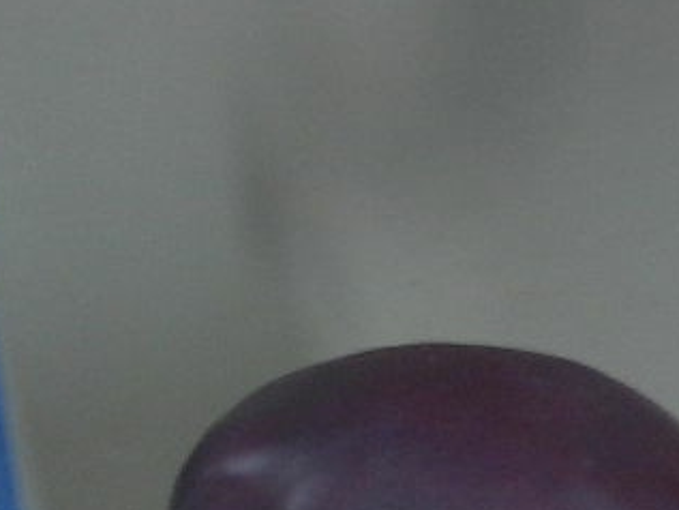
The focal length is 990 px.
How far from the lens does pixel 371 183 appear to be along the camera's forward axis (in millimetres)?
298

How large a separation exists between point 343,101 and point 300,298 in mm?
61

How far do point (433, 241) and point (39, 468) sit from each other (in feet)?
0.443

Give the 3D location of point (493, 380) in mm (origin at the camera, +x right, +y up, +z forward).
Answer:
(23, -19, 148)

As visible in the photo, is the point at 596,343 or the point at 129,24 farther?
the point at 596,343

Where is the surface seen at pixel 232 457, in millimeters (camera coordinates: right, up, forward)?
(-16, -30, 149)

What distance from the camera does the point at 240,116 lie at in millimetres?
290

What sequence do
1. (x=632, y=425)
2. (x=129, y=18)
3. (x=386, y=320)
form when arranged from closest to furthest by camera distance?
(x=632, y=425)
(x=129, y=18)
(x=386, y=320)

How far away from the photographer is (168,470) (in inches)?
11.88

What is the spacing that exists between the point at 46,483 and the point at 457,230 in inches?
5.67

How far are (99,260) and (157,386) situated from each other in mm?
41

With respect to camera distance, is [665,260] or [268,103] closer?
[268,103]

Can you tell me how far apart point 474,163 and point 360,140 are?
0.118ft

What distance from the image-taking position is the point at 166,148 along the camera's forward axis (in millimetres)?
288

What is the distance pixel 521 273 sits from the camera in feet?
1.011

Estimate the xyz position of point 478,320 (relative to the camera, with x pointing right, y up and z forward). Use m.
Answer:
(0.043, -0.020, 0.308)

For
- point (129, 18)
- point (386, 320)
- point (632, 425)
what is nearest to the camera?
point (632, 425)

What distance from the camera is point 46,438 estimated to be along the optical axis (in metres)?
0.296

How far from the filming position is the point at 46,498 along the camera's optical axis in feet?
0.978

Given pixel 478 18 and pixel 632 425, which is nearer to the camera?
pixel 632 425

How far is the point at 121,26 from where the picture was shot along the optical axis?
282 millimetres

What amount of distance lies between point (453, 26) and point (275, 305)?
3.91 inches

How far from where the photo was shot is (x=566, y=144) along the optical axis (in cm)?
30.4
